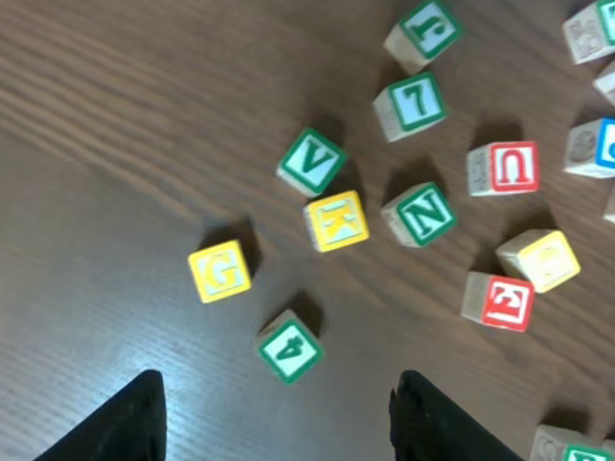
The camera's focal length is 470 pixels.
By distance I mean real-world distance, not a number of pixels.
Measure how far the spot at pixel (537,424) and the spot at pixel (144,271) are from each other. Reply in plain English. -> A string stretched from the spot at pixel (537,424) to the spot at pixel (144,271) would measure 28.2 cm.
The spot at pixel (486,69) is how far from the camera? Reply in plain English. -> The spot at pixel (486,69) is at a depth of 32.1 cm.
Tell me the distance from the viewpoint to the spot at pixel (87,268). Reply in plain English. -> The range from the camera to the spot at pixel (87,268) is 29.2 cm.
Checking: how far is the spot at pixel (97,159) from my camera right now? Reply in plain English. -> The range from the camera to the spot at pixel (97,159) is 29.2 cm.
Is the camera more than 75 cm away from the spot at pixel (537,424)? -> no
